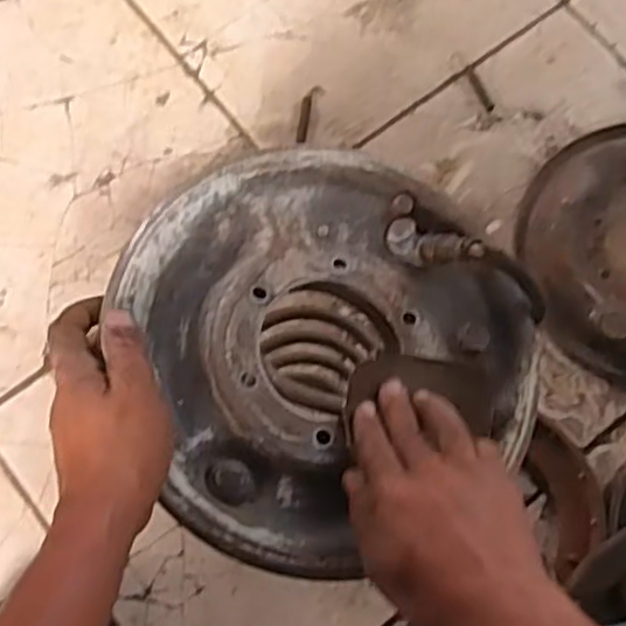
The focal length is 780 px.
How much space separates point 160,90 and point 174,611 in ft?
1.848

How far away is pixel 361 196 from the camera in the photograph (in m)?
0.535

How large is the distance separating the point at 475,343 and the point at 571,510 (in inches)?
12.66

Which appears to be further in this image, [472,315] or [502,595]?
[472,315]

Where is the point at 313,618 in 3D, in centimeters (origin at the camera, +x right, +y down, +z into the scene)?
(0.1, 28.8, 72.2)

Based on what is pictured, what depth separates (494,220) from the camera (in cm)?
85.8

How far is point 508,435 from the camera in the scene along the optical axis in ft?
1.616

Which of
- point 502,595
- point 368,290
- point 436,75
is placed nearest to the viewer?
point 502,595

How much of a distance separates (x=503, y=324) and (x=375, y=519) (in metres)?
0.176

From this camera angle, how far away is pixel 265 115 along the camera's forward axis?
89.2cm

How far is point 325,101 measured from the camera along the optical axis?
0.896 m

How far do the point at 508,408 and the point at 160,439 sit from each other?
8.83 inches

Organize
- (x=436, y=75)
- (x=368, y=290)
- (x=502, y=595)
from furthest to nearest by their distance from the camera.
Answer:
(x=436, y=75)
(x=368, y=290)
(x=502, y=595)

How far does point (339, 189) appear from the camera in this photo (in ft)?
1.745

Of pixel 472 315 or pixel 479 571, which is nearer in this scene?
pixel 479 571

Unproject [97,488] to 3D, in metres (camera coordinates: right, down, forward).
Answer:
(-0.108, 0.089, 0.393)

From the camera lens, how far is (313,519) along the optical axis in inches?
18.20

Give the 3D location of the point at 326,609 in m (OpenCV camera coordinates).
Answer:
(0.013, 0.279, 0.724)

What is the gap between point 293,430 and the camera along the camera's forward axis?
1.551 feet

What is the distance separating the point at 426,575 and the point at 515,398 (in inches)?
6.44

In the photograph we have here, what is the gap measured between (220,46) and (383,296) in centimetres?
53.3

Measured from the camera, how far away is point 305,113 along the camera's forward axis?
89.2 cm
